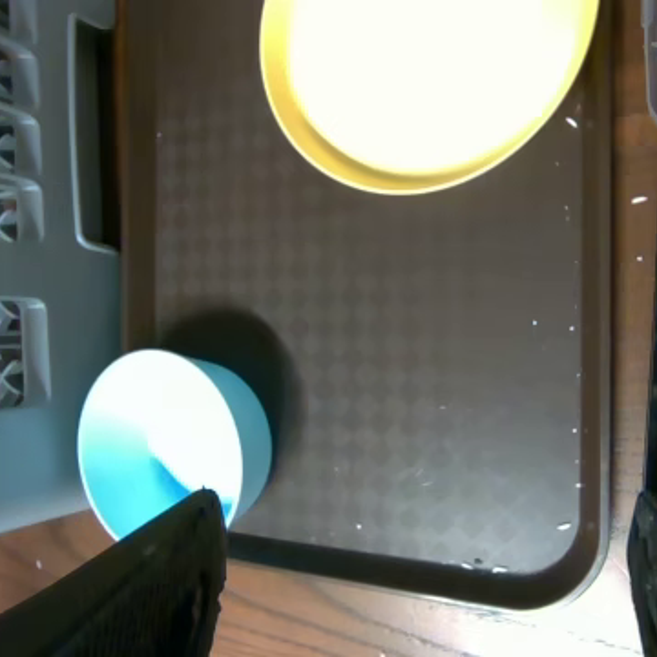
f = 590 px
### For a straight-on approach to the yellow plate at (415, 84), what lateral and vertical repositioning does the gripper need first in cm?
left by 0.4, then up by 5.7

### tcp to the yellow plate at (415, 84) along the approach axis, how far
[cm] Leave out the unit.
27.4

